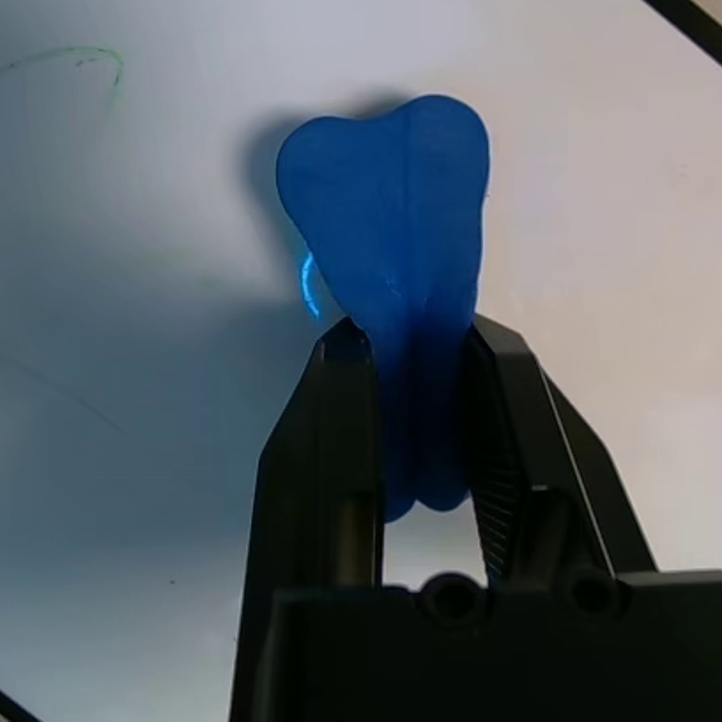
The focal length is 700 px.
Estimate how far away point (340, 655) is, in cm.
6.0
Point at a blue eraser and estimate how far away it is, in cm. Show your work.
Pixel: (397, 234)
Opposite edges: (373, 115), (453, 509)
Size in pixels = sqrt((453 - 373)^2 + (509 - 115)^2) = 402 px
Real size ≈ 7.3 cm
Depth = focal length * real size / size in pixels = 700 * 7.3 / 402 = 12.7 cm
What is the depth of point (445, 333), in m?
0.123
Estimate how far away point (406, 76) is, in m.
0.151
